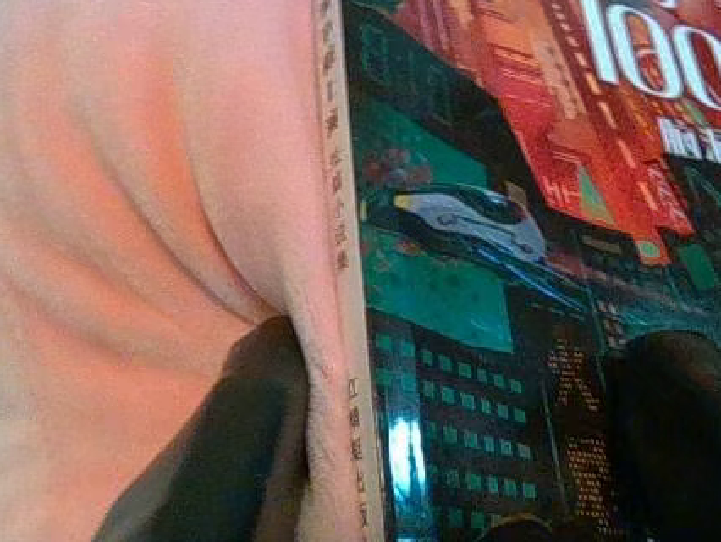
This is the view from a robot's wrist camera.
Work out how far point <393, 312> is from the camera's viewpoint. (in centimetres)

About 9.0 cm

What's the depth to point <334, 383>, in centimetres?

About 8.6 cm

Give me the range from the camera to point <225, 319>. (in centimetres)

About 11.0 cm

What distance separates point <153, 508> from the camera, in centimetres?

About 6.4 cm

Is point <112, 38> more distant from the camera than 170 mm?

No

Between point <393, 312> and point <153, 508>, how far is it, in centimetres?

About 3.8 cm

